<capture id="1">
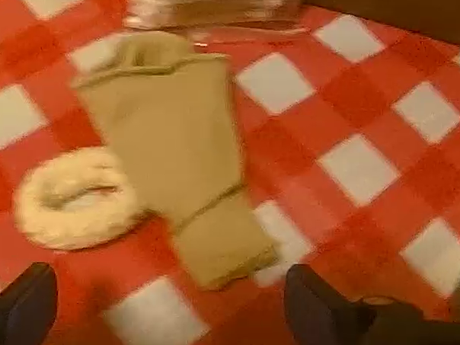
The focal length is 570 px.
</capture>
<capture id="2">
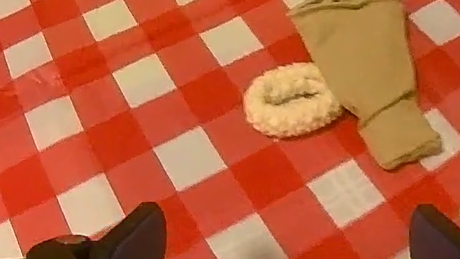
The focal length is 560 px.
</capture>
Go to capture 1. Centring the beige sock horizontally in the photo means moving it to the right.
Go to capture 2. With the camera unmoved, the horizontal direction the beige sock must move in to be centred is left.
